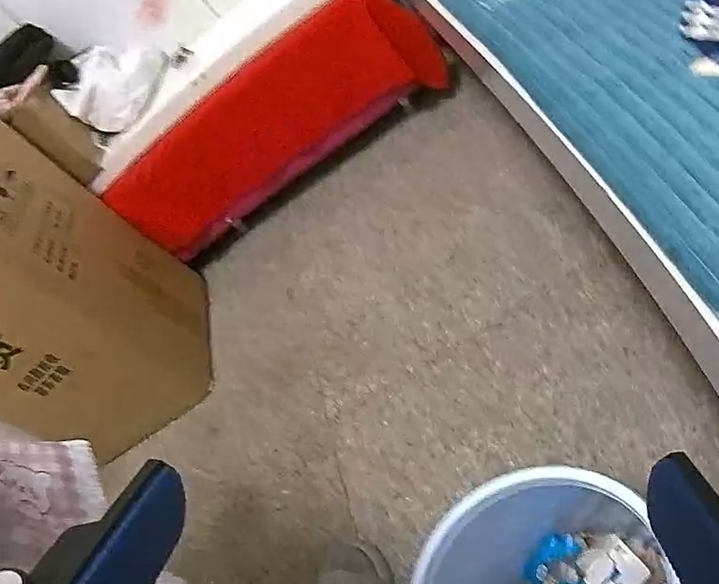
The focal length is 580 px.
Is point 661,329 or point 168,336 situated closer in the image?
point 661,329

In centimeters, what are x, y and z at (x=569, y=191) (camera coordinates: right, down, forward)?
(36.0, -17.7, 94.6)

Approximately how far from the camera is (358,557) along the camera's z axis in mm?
784

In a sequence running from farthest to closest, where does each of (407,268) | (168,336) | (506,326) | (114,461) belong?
(114,461) → (168,336) → (407,268) → (506,326)

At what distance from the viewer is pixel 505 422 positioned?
80.1 cm

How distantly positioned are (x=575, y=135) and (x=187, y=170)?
0.98m

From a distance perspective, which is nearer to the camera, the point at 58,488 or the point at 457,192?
the point at 58,488

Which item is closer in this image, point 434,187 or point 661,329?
point 661,329

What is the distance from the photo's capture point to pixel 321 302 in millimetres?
1156

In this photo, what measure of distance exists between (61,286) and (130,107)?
1.595 feet

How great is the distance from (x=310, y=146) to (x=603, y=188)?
0.93m

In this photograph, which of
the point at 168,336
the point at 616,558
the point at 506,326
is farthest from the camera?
the point at 168,336

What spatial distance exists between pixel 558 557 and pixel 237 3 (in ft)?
4.53

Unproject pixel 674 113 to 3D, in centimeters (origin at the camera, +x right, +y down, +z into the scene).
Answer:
(23.7, -13.8, 37.9)

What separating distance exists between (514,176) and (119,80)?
903mm

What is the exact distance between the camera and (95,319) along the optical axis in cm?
101.4

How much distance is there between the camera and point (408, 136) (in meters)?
1.28

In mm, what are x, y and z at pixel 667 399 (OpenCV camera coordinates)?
(403, 142, 675)

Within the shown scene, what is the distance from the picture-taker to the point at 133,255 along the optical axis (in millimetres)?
1215

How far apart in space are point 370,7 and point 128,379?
2.957ft

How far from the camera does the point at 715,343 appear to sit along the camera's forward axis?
1.062ft

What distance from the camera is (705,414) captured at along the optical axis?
634 mm

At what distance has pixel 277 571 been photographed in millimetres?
888
